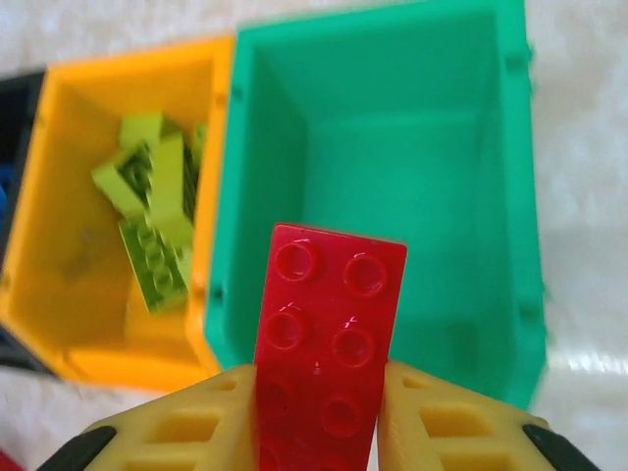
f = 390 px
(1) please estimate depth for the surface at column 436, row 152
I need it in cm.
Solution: 21.7cm
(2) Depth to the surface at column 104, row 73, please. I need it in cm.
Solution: 20.3cm
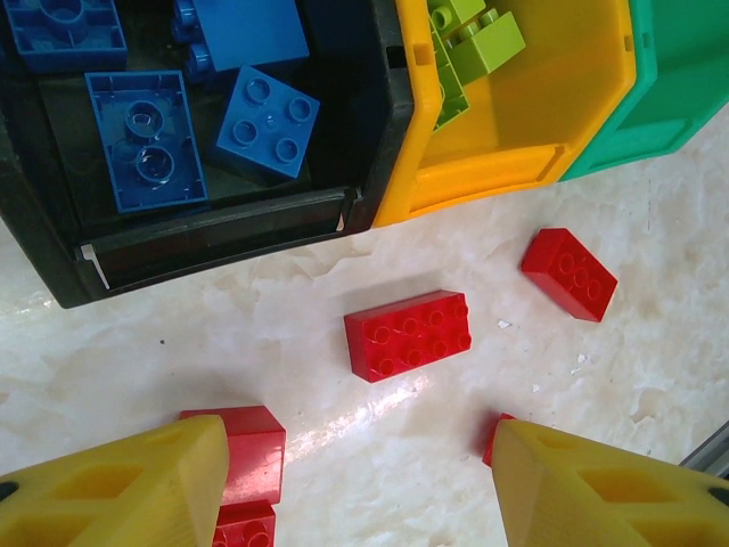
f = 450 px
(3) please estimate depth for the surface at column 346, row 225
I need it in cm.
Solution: 18.5cm
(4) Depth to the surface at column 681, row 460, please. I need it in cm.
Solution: 38.7cm
